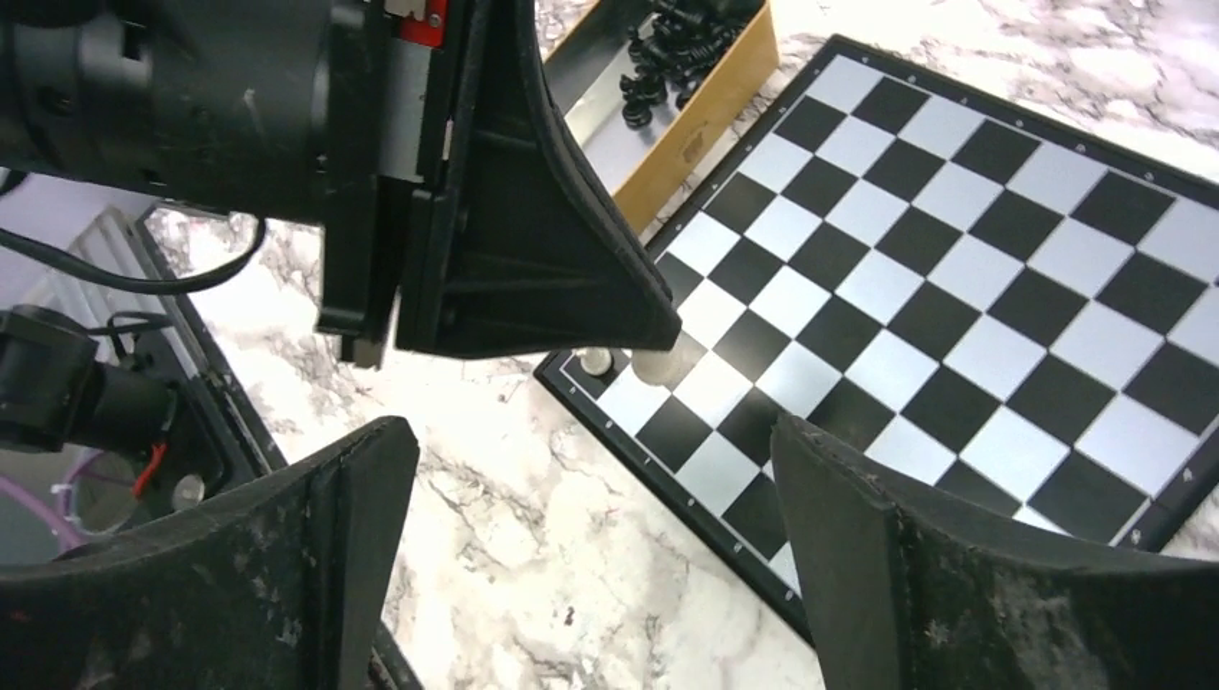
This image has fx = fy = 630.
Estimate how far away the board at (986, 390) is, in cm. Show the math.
True span ≈ 27.9 cm
Edges: (726, 159), (1162, 546)
Apparent span = sqrt((1162 - 726)^2 + (546 - 159)^2) = 583 px
Distance = focal length * true span / apparent span = 630 * 27.9 / 583 = 30.1 cm
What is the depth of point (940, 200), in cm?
32.6
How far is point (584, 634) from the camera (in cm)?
33.2
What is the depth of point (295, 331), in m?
0.487
